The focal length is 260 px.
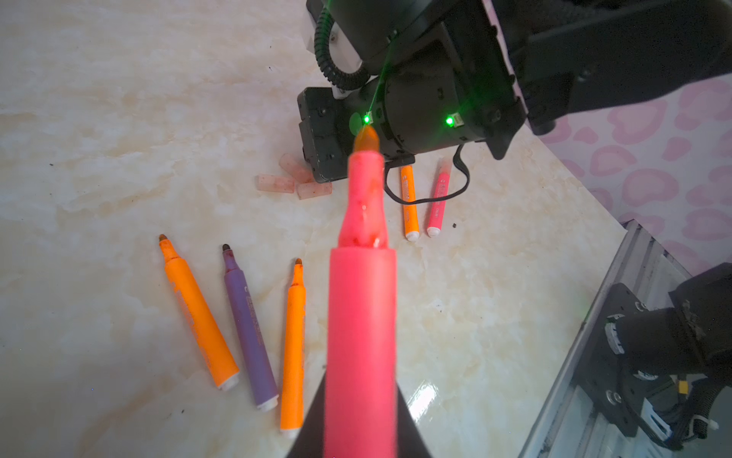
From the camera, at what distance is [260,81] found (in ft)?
1.100

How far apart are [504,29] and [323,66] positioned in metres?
0.109

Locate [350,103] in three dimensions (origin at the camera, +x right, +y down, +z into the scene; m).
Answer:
(-0.004, -0.088, 0.193)

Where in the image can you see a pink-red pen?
[362, 302]

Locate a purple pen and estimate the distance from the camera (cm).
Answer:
[250, 329], 19.0 cm

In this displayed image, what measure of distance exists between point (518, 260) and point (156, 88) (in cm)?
47.4

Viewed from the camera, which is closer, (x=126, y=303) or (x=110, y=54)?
(x=126, y=303)

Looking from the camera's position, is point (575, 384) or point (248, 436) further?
point (575, 384)

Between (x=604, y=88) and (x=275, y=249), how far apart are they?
0.231m

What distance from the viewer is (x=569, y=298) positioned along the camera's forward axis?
1.125 feet

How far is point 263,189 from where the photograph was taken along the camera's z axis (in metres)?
0.258

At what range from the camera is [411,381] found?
22.6cm

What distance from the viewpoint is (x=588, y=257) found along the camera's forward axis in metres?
0.400

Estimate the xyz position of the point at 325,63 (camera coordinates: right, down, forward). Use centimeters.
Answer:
(-2.1, -10.3, 17.2)

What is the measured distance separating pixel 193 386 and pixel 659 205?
75.7cm

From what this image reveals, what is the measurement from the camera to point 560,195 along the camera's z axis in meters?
0.457

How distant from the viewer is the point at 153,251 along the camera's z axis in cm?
20.5

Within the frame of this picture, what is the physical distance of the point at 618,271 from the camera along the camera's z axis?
40.7cm

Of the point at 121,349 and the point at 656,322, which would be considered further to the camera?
the point at 656,322
